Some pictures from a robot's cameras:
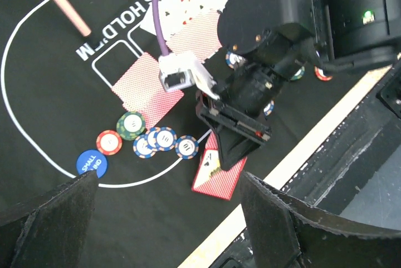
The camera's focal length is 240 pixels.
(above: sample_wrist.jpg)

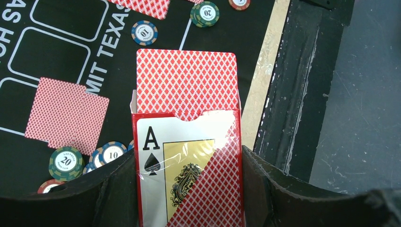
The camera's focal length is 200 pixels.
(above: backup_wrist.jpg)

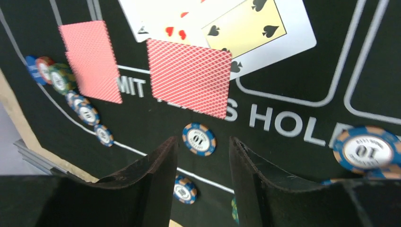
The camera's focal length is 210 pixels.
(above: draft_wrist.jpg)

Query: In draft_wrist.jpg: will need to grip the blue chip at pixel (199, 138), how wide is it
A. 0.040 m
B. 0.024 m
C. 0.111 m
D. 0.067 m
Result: A.
